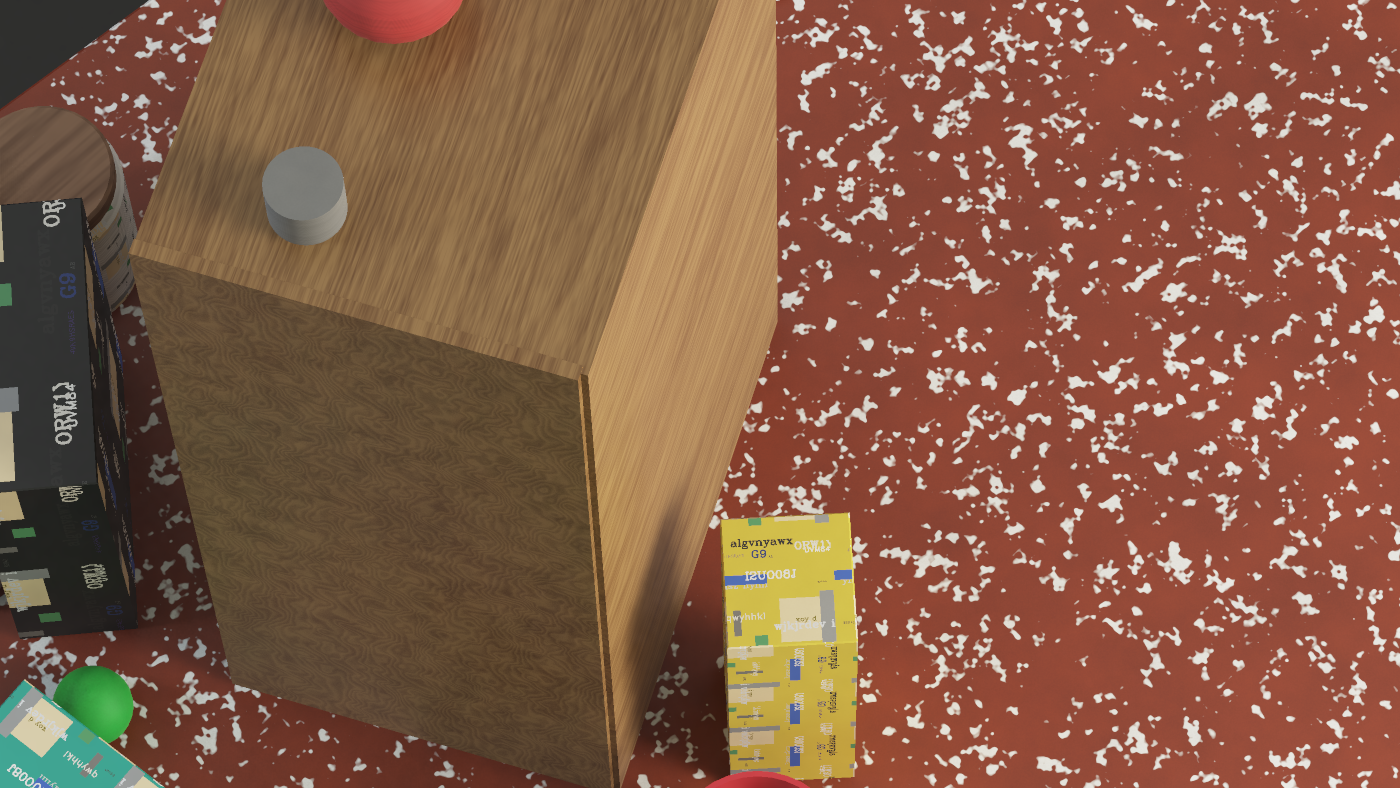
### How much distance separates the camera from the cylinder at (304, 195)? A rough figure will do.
275 centimetres

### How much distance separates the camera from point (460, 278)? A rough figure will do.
276 centimetres

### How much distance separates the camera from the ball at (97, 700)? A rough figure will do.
323 centimetres

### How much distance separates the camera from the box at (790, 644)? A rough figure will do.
307 centimetres

